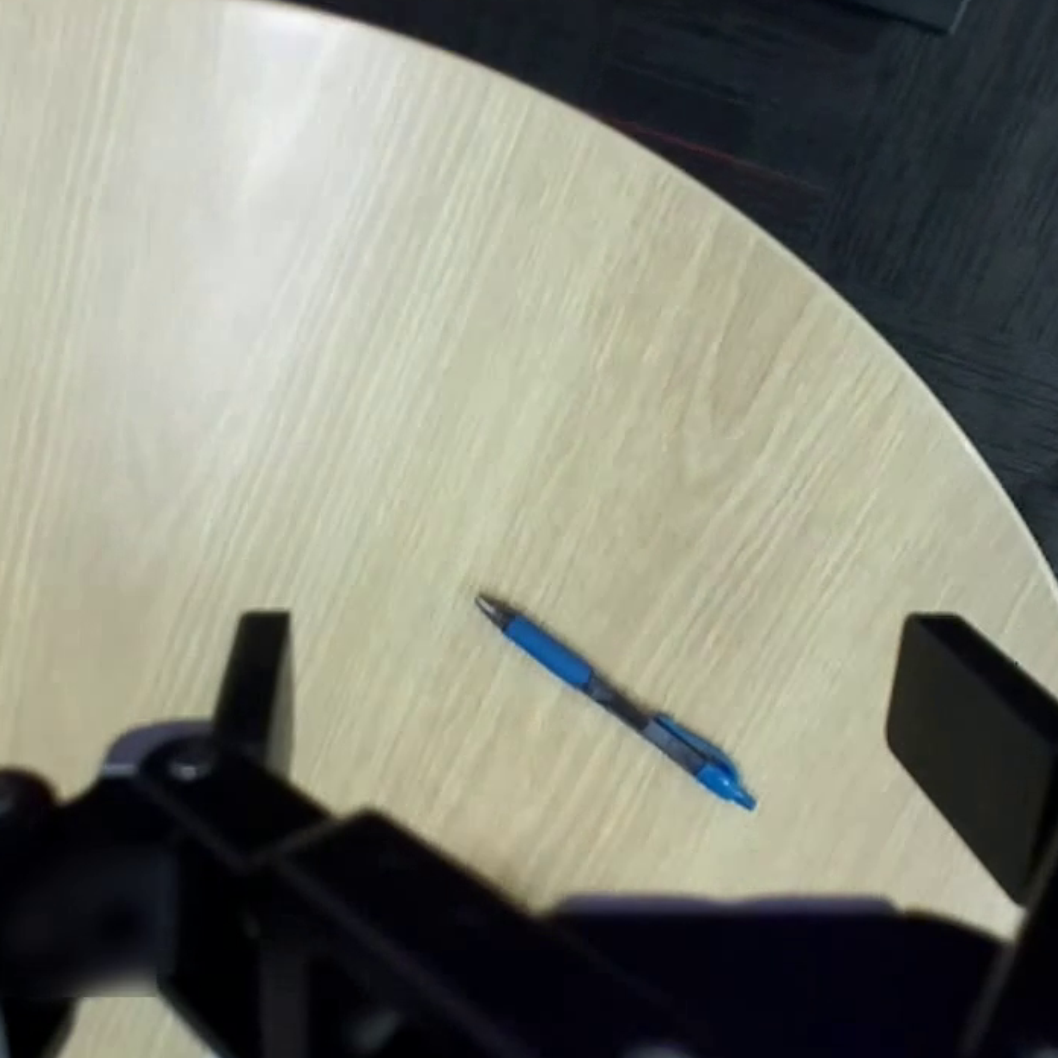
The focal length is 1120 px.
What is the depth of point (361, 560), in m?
0.451
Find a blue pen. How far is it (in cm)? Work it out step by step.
Pixel: (613, 700)
Opposite edges: (480, 595), (756, 802)
Size in the image = sqrt((756 - 480)^2 + (802 - 595)^2) = 345 px
True size: about 14.2 cm
Depth = focal length * true size / size in the image = 1120 * 14.2 / 345 = 46.1 cm
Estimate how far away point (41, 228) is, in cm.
42.5
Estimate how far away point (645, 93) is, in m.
1.039
